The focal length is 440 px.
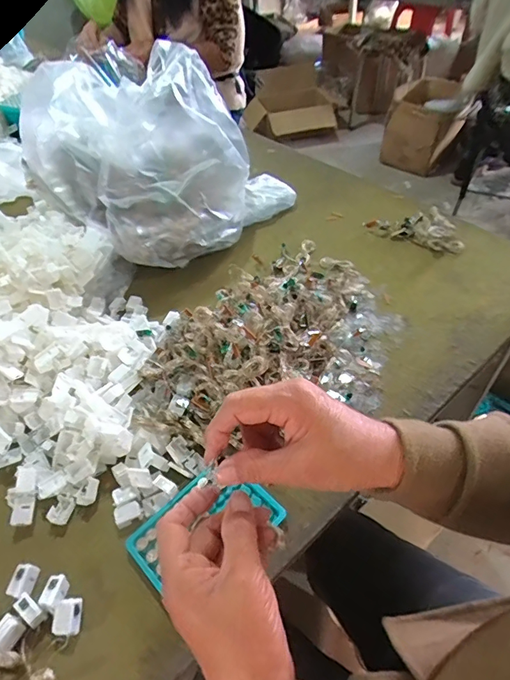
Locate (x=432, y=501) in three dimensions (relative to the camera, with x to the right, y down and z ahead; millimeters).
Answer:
(119, 108, 292)

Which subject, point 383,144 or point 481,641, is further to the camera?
point 383,144

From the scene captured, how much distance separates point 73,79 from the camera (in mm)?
632

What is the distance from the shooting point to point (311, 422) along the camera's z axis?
0.912ft

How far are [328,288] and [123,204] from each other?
316 millimetres

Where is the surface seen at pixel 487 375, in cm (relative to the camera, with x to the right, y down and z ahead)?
(39.9, 6.1, 74.8)

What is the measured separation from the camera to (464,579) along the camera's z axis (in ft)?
1.796

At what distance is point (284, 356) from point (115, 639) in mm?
315

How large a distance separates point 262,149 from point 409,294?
0.527m

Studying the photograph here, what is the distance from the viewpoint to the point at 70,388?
49.0cm

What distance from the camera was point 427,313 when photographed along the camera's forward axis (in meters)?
0.604

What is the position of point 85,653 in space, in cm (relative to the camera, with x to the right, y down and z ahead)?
(-14.2, 26.3, 36.6)

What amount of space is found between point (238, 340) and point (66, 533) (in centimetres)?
26.4

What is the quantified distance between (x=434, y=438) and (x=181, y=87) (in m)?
0.560

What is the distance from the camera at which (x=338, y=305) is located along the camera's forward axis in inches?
23.42

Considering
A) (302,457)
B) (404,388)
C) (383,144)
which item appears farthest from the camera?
(383,144)

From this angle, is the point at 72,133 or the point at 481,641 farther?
the point at 72,133

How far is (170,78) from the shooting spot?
597 mm

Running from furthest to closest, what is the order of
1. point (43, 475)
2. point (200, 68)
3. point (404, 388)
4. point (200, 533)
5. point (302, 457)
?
point (200, 68), point (404, 388), point (43, 475), point (200, 533), point (302, 457)

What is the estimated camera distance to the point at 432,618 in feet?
1.514

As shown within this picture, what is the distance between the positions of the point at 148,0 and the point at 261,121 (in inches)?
46.55

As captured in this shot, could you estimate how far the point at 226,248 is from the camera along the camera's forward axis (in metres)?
0.732

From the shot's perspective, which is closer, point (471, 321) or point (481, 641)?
point (481, 641)
